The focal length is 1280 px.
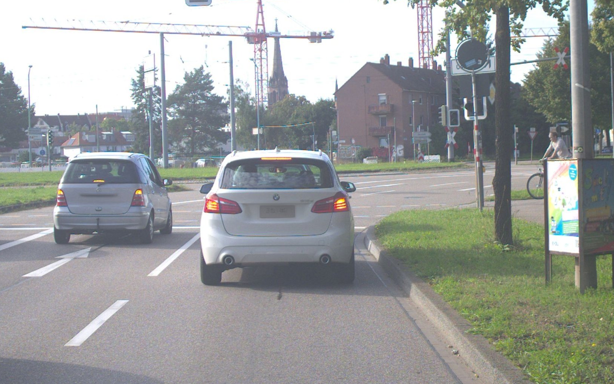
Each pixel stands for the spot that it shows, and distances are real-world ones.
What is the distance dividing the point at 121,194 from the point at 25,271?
186 inches

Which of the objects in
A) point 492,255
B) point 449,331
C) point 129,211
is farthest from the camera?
point 129,211

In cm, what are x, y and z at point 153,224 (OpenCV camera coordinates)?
(-257, 53, 2141)

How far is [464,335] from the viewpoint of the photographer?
32.1ft

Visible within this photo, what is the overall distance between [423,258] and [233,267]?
2.55 metres

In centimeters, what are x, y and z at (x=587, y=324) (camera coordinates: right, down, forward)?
(212, 100, 972)

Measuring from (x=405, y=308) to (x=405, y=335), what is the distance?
167cm

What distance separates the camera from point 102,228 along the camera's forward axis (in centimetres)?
2137

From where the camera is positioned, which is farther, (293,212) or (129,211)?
(129,211)

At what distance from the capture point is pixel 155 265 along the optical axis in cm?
1766

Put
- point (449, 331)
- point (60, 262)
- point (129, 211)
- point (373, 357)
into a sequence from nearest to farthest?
point (373, 357), point (449, 331), point (60, 262), point (129, 211)

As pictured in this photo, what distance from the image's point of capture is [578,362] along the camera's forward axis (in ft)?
26.9

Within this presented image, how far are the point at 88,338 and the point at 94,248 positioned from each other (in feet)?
32.7

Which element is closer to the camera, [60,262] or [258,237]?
[258,237]

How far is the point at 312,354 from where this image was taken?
976 centimetres

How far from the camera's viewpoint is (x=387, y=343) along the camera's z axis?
10.5 meters

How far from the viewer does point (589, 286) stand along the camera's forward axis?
1163 cm

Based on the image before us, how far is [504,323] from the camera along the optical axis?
10133 mm

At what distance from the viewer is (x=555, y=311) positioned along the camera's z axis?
35.4ft

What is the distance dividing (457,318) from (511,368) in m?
2.50

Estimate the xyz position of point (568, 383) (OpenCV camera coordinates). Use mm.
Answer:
(1530, 1111, 7535)

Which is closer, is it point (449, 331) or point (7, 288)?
point (449, 331)

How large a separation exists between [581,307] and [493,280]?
96.4 inches
